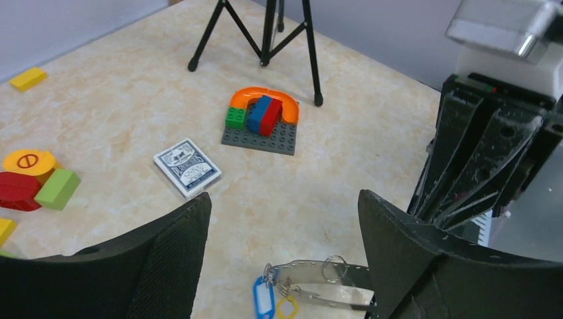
Along the tool's pointing axis, how far past the tip is the orange arch at 247,96? -> Approx. 35.0 cm
Hey, is the playing-card box at 188,167 within 70 cm of your fingertips right now? -> Yes
Sideways move to line up with the orange arch at 247,96, please. -> Left: 7.2 cm
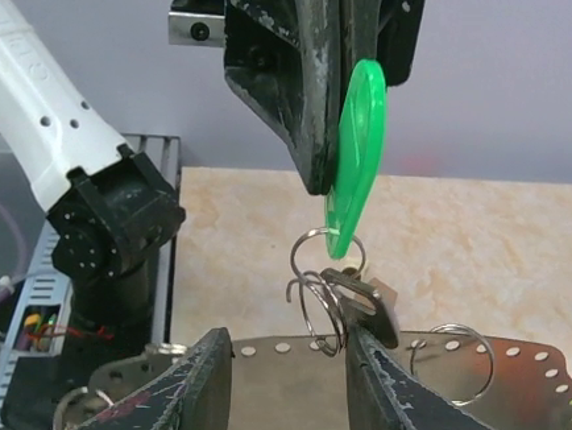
Hey, is the green tag at 364,106 within 17 cm of your fingertips right now? -> Yes
